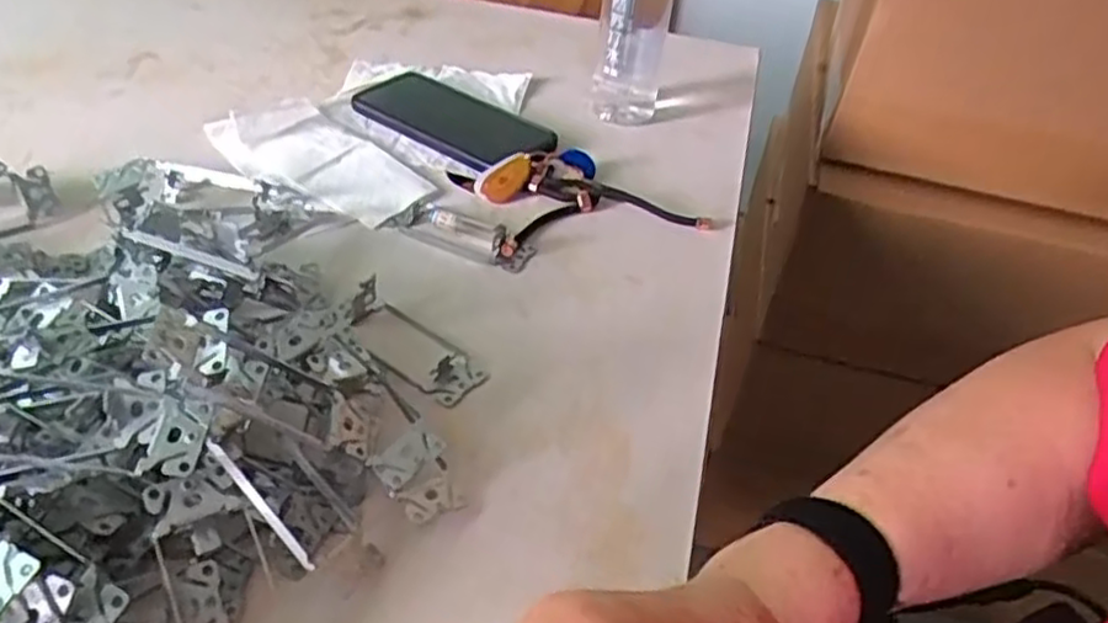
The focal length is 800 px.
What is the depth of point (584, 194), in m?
0.57
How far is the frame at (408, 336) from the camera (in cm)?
45.2
